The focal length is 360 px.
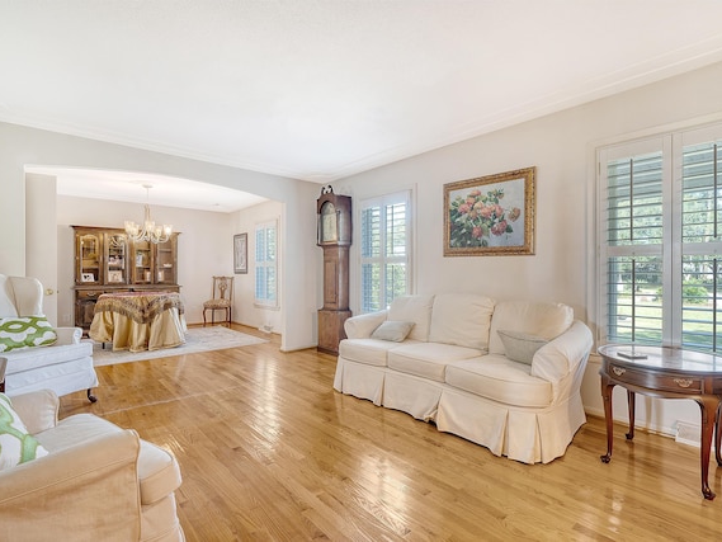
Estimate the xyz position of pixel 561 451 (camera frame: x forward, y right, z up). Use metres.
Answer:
(2.31, 1.31, -1.17)

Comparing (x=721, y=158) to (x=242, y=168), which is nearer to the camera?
(x=721, y=158)

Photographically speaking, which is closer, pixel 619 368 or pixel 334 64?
pixel 619 368

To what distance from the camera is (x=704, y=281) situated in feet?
7.87

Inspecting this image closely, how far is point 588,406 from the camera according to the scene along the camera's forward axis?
2.94 meters

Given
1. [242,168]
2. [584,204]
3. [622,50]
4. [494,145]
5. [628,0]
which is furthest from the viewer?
[242,168]

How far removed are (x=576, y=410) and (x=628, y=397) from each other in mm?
359

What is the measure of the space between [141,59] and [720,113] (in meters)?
3.91

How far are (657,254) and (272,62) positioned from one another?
309 cm

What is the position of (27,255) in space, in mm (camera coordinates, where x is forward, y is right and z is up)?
(4076, -3648, 166)

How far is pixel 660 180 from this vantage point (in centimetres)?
258

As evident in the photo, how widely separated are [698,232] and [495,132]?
1871mm

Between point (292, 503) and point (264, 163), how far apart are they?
13.2 feet

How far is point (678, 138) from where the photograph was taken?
251 centimetres

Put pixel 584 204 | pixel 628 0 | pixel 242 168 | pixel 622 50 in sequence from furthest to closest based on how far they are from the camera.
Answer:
1. pixel 242 168
2. pixel 584 204
3. pixel 622 50
4. pixel 628 0

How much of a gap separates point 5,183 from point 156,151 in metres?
1.34

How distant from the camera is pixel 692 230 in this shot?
2.45 meters

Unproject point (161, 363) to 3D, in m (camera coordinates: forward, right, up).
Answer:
(4.78, -2.58, -1.20)

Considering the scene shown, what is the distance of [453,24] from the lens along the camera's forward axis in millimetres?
2082

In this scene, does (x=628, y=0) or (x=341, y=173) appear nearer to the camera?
(x=628, y=0)

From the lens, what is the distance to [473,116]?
331cm

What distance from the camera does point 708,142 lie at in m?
2.39

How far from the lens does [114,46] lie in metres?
2.34
